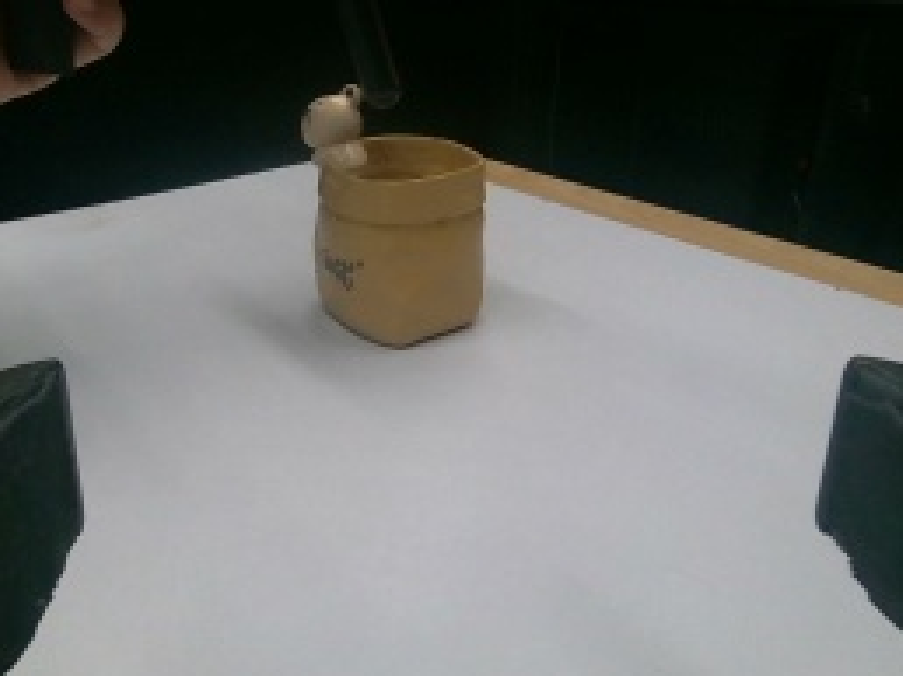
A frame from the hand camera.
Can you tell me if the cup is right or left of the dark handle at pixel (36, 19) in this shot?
right
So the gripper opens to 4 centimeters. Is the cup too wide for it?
yes
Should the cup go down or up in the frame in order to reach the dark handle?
up
